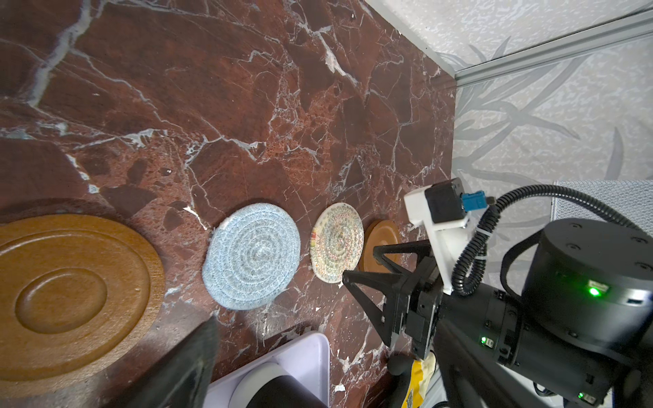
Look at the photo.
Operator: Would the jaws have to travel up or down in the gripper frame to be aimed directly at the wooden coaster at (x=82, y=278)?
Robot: It's down.
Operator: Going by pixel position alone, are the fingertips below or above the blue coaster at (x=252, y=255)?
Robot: The fingertips appear below the blue coaster at (x=252, y=255) in the photo.
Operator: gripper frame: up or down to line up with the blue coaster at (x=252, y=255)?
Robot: It's down in the gripper's frame.
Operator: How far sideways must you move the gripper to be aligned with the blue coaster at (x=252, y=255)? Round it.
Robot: Approximately 7 centimeters left.
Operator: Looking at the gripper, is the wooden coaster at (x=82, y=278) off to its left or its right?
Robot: Going by the photo, left.
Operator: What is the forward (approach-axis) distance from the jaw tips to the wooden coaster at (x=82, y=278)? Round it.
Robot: 6 centimeters or so.
